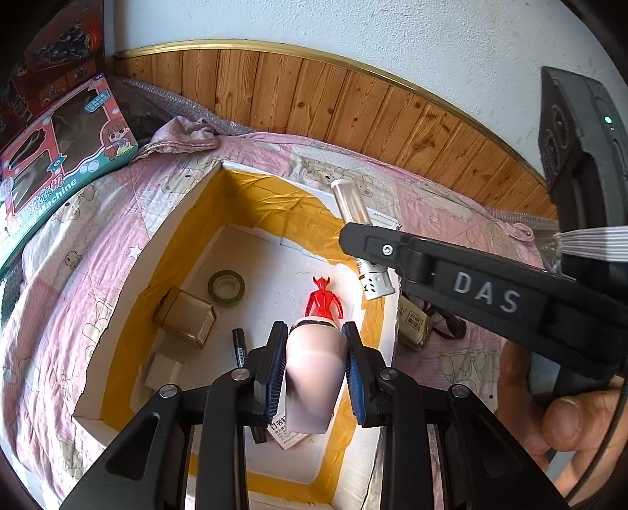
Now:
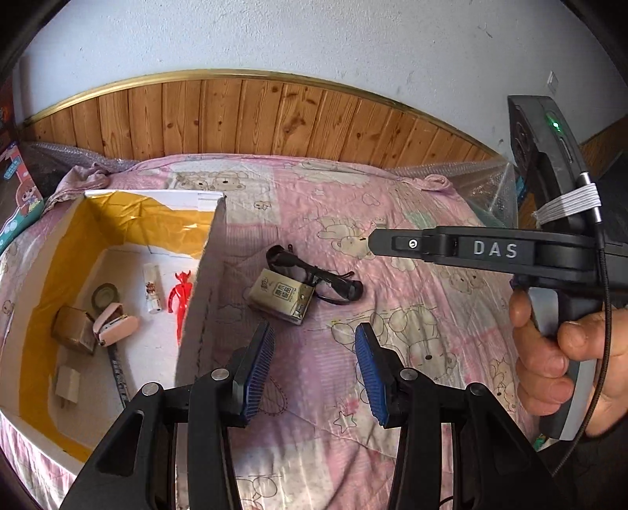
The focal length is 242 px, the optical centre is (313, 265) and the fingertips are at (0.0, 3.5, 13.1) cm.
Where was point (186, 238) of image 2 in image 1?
[333, 245]
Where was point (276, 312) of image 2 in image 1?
[406, 339]
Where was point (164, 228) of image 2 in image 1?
[314, 229]
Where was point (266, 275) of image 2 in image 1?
[402, 301]
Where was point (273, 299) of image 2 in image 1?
[406, 327]
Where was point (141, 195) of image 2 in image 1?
[304, 190]
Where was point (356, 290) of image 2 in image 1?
[461, 329]
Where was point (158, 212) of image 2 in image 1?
[317, 214]
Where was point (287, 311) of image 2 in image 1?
[416, 340]
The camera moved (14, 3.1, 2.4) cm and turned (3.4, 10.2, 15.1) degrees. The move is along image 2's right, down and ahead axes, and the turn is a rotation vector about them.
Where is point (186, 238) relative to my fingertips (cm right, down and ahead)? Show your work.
Match in image 1: (333, 245)
Lens distortion: too large to triangulate
Estimated depth ≈ 29.6 cm
Right of the camera ≈ -17.5 cm
Down from the camera ≈ -3.8 cm
Offset = (right, down, depth) - fingertips = (-17.5, -3.8, 29.6) - (0.0, 3.5, 13.1) = (-17.5, -7.3, 16.5) cm
Between the fingers? no
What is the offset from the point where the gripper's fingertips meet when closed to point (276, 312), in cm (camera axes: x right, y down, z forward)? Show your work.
Match in image 1: (406, 339)
Lens distortion: too large to triangulate
Estimated depth ≈ 29.5 cm
Right of the camera ≈ -4.6 cm
Down from the camera ≈ 5.9 cm
Offset = (right, down, depth) - fingertips = (-4.6, 5.9, 29.5) - (0.0, 3.5, 13.1) = (-4.6, 2.4, 16.4) cm
Between the fingers? no
